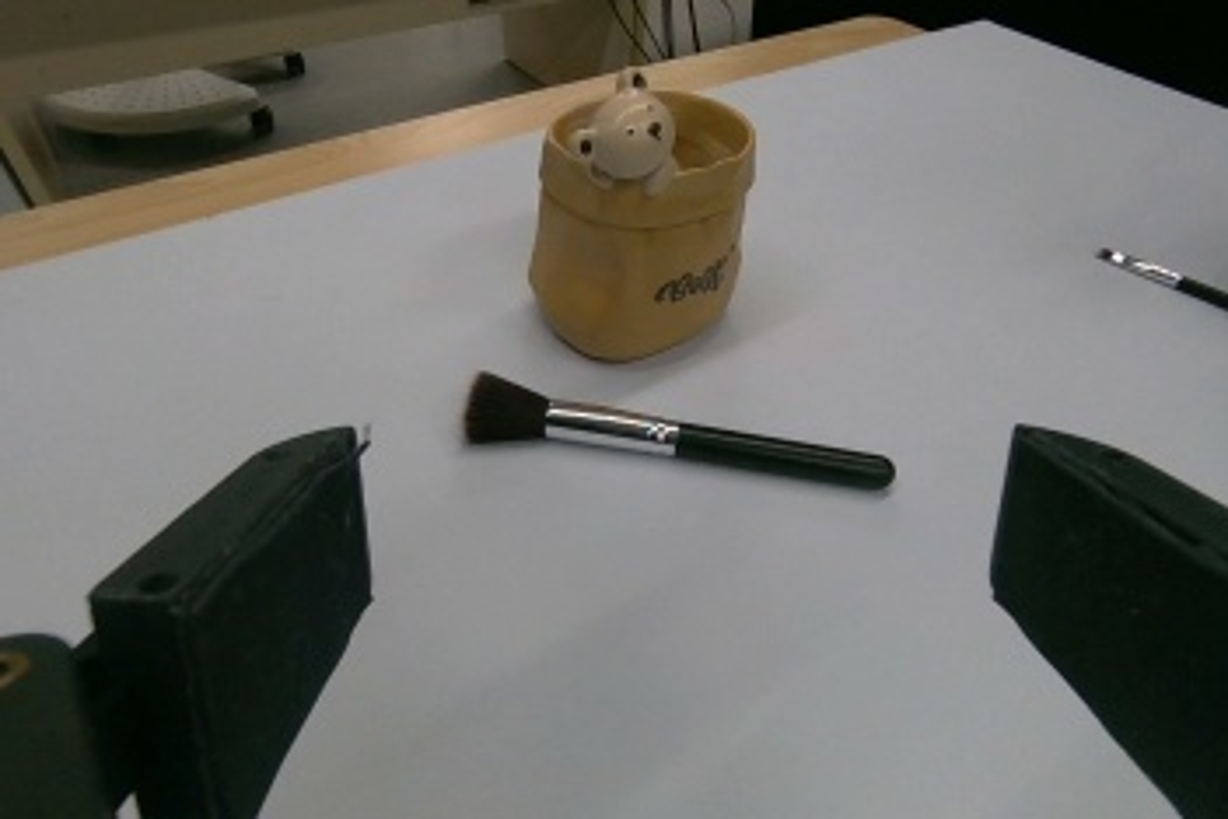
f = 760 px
Question: How much jaw opening does the tan bear pot seen at (641, 225) require?
A. 7.5 cm
B. 5.3 cm
Answer: A.

Question: Compute the depth of the tan bear pot seen at (641, 225) in camera coordinates.
A. 11.8 cm
B. 25.8 cm
Answer: B.

Question: What's the length of the vector from the fatter brush seen at (673, 432) to the tan bear pot seen at (641, 225)?
A. 22.9 cm
B. 7.1 cm
C. 12.8 cm
D. 41.1 cm
Answer: B.

Question: Range to the fatter brush seen at (673, 432)?
A. 43.2 cm
B. 26.1 cm
Answer: B.

